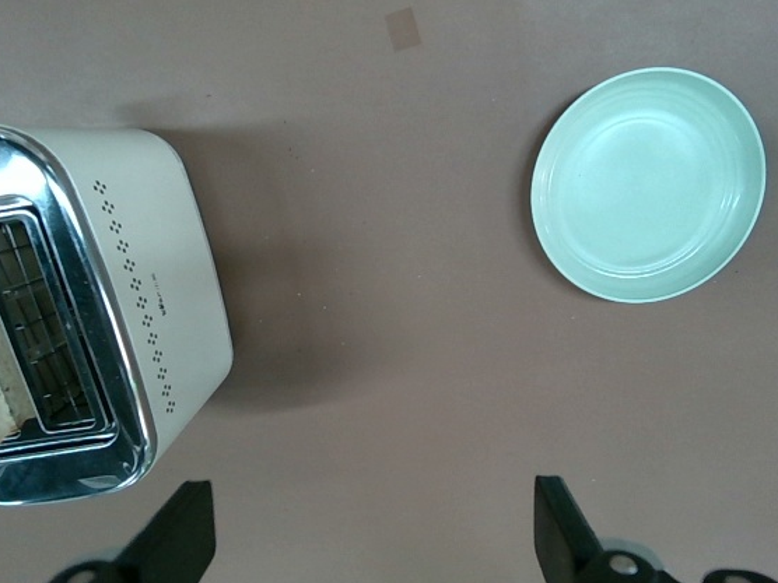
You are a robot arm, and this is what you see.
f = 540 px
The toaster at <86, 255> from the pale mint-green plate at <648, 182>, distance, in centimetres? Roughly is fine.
They're about 44 cm apart.

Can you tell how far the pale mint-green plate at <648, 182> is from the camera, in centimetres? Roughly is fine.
Estimated at 48 cm.

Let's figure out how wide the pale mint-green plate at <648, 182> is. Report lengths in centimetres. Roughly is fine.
About 20 cm.

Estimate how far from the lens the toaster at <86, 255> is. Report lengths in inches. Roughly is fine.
About 13 in from the camera.

